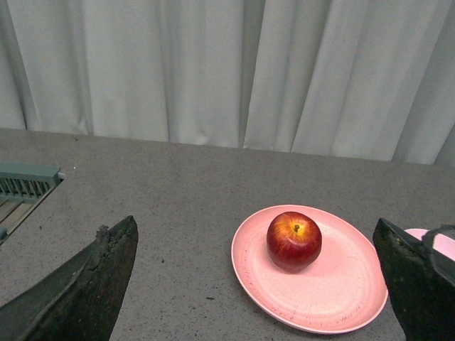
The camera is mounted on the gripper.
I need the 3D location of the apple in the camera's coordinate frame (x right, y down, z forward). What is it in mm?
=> (94, 85, 393)
